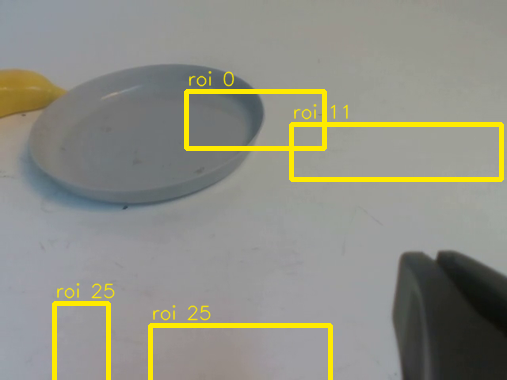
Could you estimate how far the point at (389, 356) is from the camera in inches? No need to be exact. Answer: 10 inches.
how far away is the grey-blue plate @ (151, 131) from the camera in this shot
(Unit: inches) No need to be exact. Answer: 17 inches.
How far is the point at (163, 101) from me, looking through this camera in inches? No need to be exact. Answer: 18 inches.
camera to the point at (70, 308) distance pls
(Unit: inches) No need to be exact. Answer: 11 inches.
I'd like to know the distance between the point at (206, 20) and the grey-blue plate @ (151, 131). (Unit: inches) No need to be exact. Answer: 11 inches.
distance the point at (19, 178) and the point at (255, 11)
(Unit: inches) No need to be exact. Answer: 16 inches.
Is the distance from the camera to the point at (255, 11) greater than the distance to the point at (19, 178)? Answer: Yes.
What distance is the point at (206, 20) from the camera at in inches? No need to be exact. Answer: 25 inches.
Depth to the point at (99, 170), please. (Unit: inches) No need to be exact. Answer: 15 inches.
